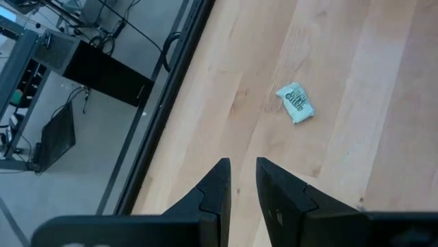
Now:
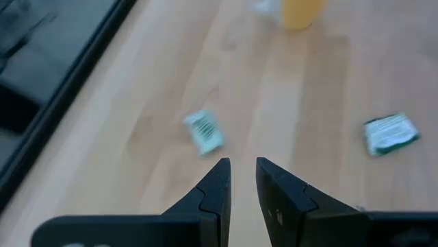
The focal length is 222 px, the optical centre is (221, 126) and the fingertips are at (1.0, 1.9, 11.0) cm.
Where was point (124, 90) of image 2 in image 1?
[222, 67]
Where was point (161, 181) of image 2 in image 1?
[259, 145]
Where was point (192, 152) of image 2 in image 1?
[286, 121]
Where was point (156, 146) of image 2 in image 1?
[253, 116]
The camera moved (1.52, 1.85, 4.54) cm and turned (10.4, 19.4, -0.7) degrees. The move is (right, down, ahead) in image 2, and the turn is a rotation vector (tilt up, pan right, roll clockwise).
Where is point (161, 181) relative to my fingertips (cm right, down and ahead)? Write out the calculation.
Match in image 1: (259, 145)
Lens distortion: small
With the camera's turn undone = (259, 145) rotated by (-10.4, -19.4, 0.7) degrees = (182, 187)
Disparity in x = 182 − 161 = 21 px
Pixels from centre = 182 − 221 = -39 px
Depth = (focal length × move right − pixels from centre × move ahead) / disparity = (222 × 1.52 − (-39) × 4.54) / 21 = (337.44 − (-177.06)) / 21 = 514.5 / 21 = 24.5 cm
Right of the camera = (x − centre x) × depth / focal length = (161 − 221) × 24.5 / 222 = -6.6 cm
Down from the camera = (y − centre y) × depth / focal length = (181 − 126) × 24.5 / 222 = 6.1 cm
Offset = (right, down, depth) − fingertips = (-6.6, 6.1, 24.5) − (1.0, 1.9, 11.0) = (-7.6, 4.2, 13.5) cm
Between the fingers? no
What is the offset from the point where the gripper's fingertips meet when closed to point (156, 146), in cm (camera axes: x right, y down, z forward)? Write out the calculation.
Match in image 1: (253, 116)
Lens distortion: small
With the camera's turn undone = (253, 116) rotated by (-10.4, -19.4, 0.7) degrees = (177, 157)
Disparity in x = 177 − 156 = 21 px
Pixels from centre = 177 − 221 = -44 px
Depth = (focal length × move right − pixels from centre × move ahead) / disparity = (222 × 1.52 − (-44) × 4.54) / 21 = (337.44 − (-199.76)) / 21 = 537.2 / 21 = 25.6 cm
Right of the camera = (x − centre x) × depth / focal length = (156 − 221) × 25.6 / 222 = -7.5 cm
Down from the camera = (y − centre y) × depth / focal length = (146 − 126) × 25.6 / 222 = 2.3 cm
Offset = (right, down, depth) − fingertips = (-7.5, 2.3, 25.6) − (1.0, 1.9, 11.0) = (-8.5, 0.4, 14.6) cm
Between the fingers? no
